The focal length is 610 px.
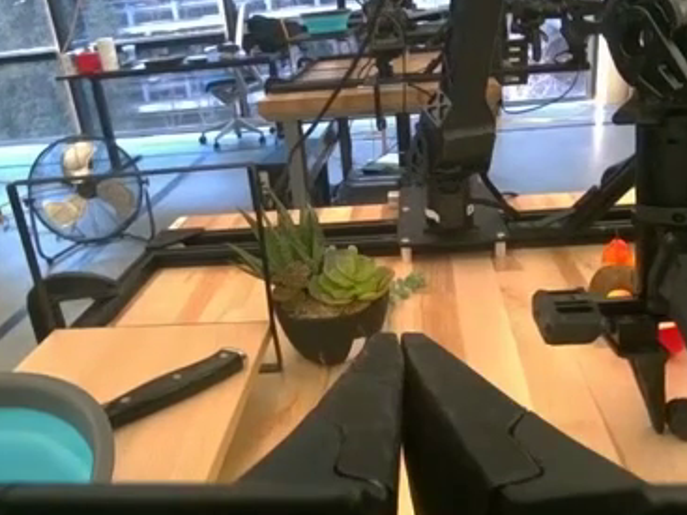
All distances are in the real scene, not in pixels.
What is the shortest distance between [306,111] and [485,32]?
136.7 centimetres

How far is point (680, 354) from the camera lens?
47.8 cm

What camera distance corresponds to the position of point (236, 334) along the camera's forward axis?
492 mm

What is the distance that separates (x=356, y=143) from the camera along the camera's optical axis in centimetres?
326.2

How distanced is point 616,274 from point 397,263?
9.35 inches

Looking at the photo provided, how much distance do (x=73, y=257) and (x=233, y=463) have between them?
2.973 metres

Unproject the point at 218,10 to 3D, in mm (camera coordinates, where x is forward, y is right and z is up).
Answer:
(3952, -819, 1615)

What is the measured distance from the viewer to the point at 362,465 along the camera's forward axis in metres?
0.060

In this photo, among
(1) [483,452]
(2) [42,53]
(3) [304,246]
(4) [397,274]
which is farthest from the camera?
(2) [42,53]

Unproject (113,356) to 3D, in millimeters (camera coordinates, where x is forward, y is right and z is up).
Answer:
(480, -182, -78)

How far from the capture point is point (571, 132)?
3.844 metres

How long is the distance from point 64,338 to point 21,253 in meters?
3.032

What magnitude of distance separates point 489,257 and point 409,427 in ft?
2.042

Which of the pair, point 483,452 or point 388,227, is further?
point 388,227

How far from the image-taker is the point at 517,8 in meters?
1.945

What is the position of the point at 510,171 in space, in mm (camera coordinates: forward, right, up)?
(3290, 909, 469)

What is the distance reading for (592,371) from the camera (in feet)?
1.559

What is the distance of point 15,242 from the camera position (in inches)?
131.50

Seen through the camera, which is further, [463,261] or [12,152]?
[12,152]

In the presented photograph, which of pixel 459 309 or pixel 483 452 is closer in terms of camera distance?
pixel 483 452

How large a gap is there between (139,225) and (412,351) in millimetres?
3329

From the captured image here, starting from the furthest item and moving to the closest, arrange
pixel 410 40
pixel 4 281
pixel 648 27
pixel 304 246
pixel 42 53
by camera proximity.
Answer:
1. pixel 42 53
2. pixel 4 281
3. pixel 410 40
4. pixel 304 246
5. pixel 648 27

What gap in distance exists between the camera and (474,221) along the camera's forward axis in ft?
2.361
